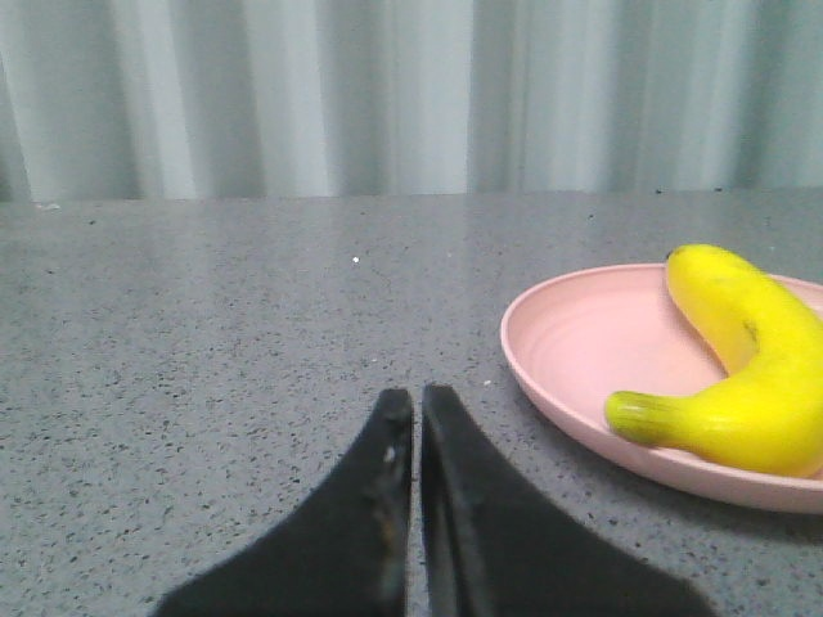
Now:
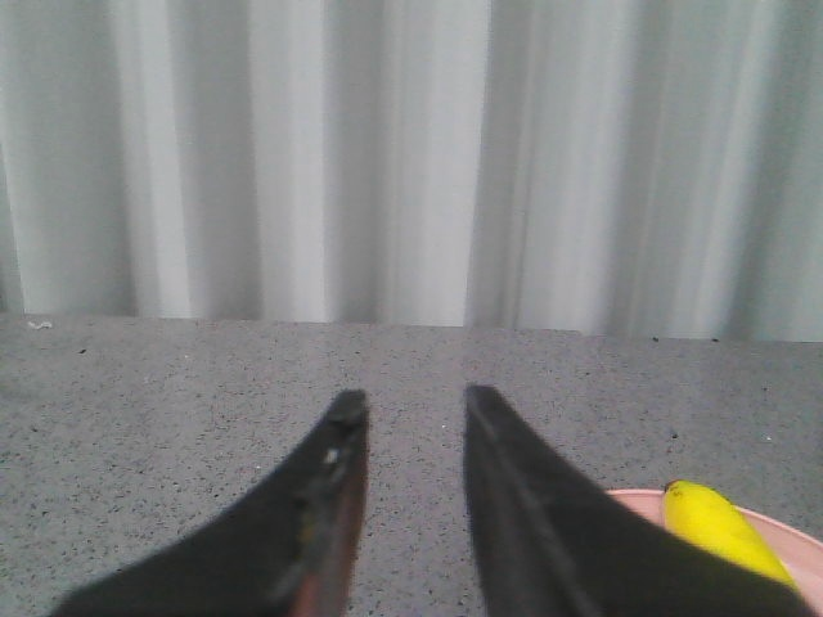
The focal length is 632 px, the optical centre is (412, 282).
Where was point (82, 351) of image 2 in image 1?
[90, 220]
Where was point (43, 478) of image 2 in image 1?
[59, 300]
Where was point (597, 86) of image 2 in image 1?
out of view
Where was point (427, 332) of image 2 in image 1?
[431, 198]
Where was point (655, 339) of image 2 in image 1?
[660, 193]
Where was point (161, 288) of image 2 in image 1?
[164, 169]
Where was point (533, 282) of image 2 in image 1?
[535, 143]
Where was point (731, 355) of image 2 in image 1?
[737, 201]
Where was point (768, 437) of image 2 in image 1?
[774, 251]
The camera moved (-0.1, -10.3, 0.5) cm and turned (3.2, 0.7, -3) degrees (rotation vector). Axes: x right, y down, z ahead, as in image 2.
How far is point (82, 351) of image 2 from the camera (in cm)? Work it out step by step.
Match in image 1: (90, 220)
Lens distortion: small
Without the rotation = (90, 220) rotated by (-3.2, -0.7, 3) degrees = (85, 238)
Parallax in y = 238 - 351 = -113 px
Pixels from centre = 238 - 282 = -44 px
Depth = (focal length * move down - pixels from centre * move ahead) / parallax = (632 * (-10.3) - (-44) * 0.5) / (-113) = (-6509.6 - (-22)) / (-113) = -6487.6 / (-113) = 57.4 cm
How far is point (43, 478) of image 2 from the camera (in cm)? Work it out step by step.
Match in image 1: (59, 300)
Lens distortion: small
Without the rotation = (59, 300) rotated by (-3.2, -0.7, 3) degrees = (47, 317)
Parallax in y = 317 - 478 = -161 px
Pixels from centre = 317 - 282 = 35 px
Depth = (focal length * move down - pixels from centre * move ahead) / parallax = (632 * (-10.3) - 35 * 0.5) / (-161) = (-6509.6 - 17.5) / (-161) = -6527.1 / (-161) = 40.5 cm
